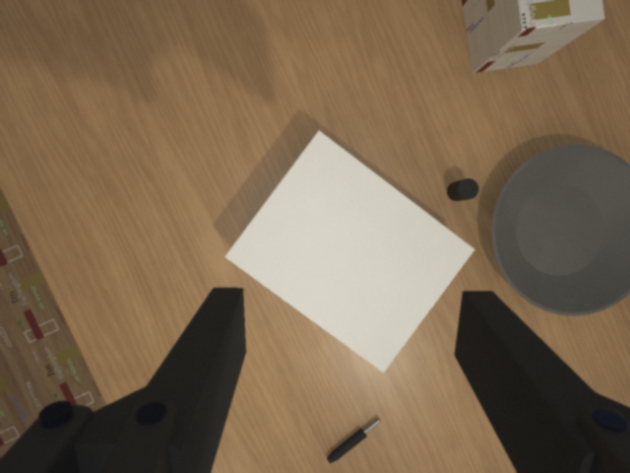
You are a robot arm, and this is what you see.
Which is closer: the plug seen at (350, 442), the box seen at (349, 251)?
Looks like the box.
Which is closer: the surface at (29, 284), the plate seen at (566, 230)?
Looks like the plate seen at (566, 230).
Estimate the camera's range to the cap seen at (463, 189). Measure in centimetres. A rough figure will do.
Roughly 34 centimetres.
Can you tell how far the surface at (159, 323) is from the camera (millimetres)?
Depth: 361 millimetres.
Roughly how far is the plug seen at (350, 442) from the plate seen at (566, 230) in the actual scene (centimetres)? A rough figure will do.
Close to 27 centimetres.
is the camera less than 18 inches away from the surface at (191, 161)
Yes.
